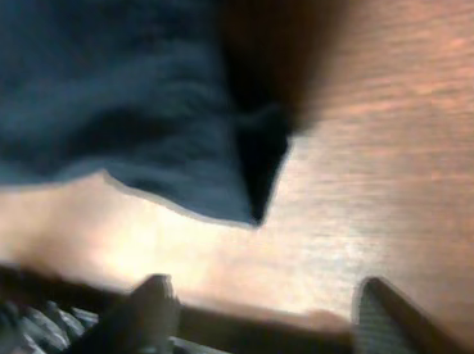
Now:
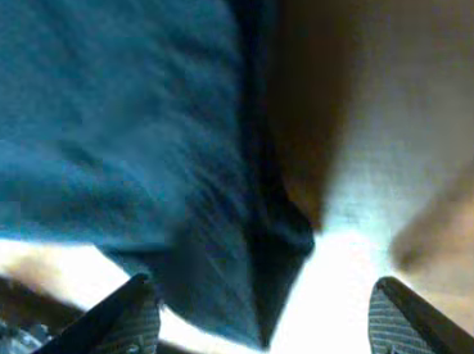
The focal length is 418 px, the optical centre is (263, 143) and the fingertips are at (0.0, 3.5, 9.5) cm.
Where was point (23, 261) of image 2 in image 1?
[28, 239]
